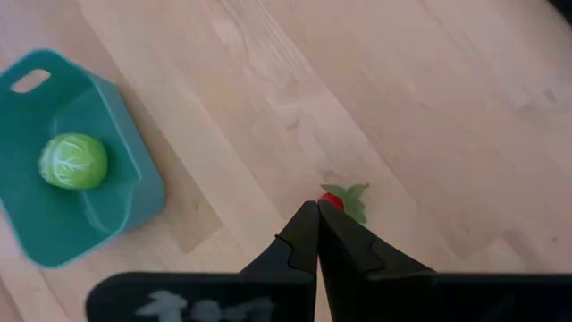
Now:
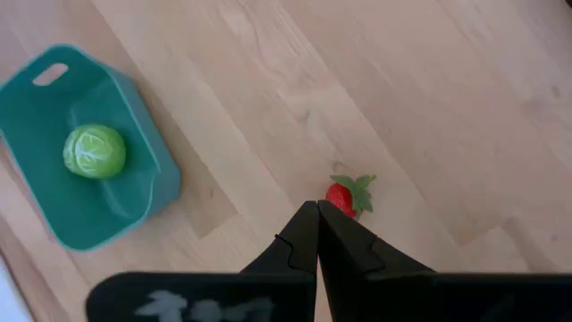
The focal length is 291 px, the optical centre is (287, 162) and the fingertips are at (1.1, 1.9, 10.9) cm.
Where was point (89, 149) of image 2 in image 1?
[67, 158]
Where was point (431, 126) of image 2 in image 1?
[424, 132]
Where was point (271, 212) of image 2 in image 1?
[259, 224]
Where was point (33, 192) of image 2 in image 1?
[4, 205]
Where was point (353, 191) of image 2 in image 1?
[345, 201]
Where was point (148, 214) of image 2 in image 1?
[127, 225]
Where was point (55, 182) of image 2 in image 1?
[29, 194]
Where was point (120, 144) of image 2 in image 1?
[101, 154]
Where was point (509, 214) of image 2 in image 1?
[508, 223]
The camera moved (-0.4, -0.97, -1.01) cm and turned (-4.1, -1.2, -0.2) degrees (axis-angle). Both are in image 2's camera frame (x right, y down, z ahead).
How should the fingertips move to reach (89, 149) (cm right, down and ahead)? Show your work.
Match in image 1: (67, 158)
Lens distortion: small
Without the rotation = (67, 158) rotated by (4.1, 1.2, 0.2) degrees = (76, 137)
Parallax in x = 76 - 89 = -13 px
Pixels from centre = 76 - 287 = -211 px
Depth = (focal length * move right - pixels from centre * move ahead) / parallax = (291 * (-0.4) - (-211) * (-1.01)) / (-13) = (-116.4 - 213.11) / (-13) = -329.51 / (-13) = 25.3 cm
Right of the camera: about -17.4 cm
Down from the camera: about -1.1 cm
Offset = (right, down, depth) - fingertips = (-17.4, -1.1, 25.3) - (1.1, 1.9, 10.9) = (-18.5, -3.0, 14.4) cm
Would closing now pinch that exact spot? no
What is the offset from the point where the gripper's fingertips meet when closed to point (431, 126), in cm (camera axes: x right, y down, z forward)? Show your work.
Match in image 1: (424, 132)
Lens distortion: small
Without the rotation = (424, 132) rotated by (4.1, 1.2, 0.2) degrees = (433, 111)
Parallax in y = 111 - 126 = -15 px
Pixels from centre = 111 - 162 = -51 px
Depth = (focal length * move down - pixels from centre * move ahead) / parallax = (291 * (-0.97) - (-51) * (-1.01)) / (-15) = (-282.27 - 51.51) / (-15) = -333.78 / (-15) = 22.3 cm
Right of the camera = (x - centre x) * depth / focal length = (431 - 287) * 22.3 / 291 = 11.0 cm
Down from the camera = (y - centre y) * depth / focal length = (126 - 162) * 22.3 / 291 = -2.8 cm
Offset = (right, down, depth) - fingertips = (11.0, -2.8, 22.3) - (1.1, 1.9, 10.9) = (9.9, -4.7, 11.4) cm
Would closing now pinch that exact spot? no
